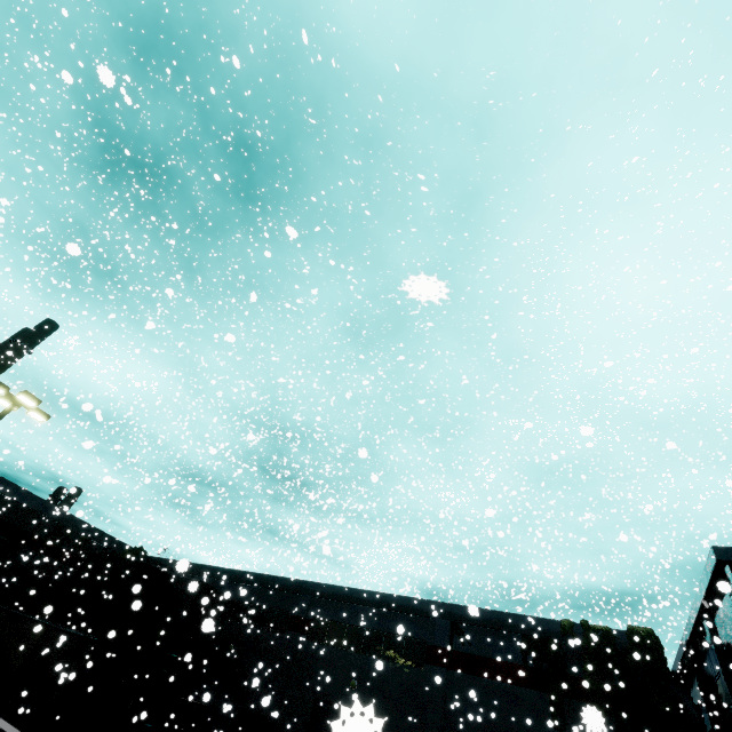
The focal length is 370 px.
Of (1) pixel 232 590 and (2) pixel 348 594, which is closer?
(2) pixel 348 594

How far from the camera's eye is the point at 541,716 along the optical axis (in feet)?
62.6

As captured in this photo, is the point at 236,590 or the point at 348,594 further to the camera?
the point at 236,590

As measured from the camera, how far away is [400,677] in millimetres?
22734

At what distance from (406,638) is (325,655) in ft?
19.6

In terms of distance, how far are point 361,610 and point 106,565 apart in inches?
671

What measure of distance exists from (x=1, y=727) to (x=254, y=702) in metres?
13.7

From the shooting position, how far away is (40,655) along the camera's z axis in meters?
16.5

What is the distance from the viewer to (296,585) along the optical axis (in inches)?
1172

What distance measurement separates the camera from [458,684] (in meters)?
21.4

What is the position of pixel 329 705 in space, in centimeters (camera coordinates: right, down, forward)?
(-232, 2182, 2355)

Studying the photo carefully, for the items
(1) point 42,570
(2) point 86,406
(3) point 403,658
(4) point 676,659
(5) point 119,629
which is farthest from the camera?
(4) point 676,659

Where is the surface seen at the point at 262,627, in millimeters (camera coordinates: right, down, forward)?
(-8140, 20552, 28781)

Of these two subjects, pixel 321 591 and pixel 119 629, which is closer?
pixel 119 629

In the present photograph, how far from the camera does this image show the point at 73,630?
57.9 ft

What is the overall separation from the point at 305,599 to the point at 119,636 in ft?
41.1

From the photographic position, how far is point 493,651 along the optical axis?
21781 millimetres

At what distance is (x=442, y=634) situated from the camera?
76.4ft

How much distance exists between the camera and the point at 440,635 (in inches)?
916

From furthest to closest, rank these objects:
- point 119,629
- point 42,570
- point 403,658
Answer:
1. point 42,570
2. point 403,658
3. point 119,629

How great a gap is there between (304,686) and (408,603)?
28.7 feet

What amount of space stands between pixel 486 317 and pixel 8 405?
19490mm

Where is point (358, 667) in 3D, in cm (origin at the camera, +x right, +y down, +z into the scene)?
(-49, 1981, 2406)
